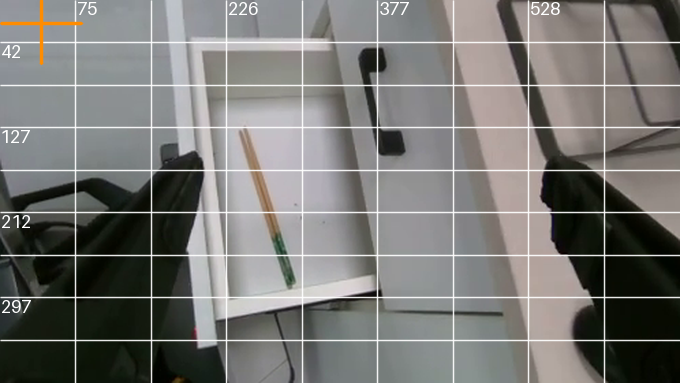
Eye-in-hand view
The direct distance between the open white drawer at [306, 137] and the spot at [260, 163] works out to 79 mm.
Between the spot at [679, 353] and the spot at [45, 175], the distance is 1061 mm.
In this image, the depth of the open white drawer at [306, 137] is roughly 654 mm.
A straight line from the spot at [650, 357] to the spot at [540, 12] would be 270 mm long.
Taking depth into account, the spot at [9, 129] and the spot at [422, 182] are 949 mm apart.
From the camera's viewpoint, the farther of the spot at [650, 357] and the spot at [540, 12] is the spot at [540, 12].
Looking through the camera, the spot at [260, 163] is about 630 mm away.
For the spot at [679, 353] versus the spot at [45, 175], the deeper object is the spot at [45, 175].
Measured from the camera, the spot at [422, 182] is 349 mm away.
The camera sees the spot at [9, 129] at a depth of 911 mm.
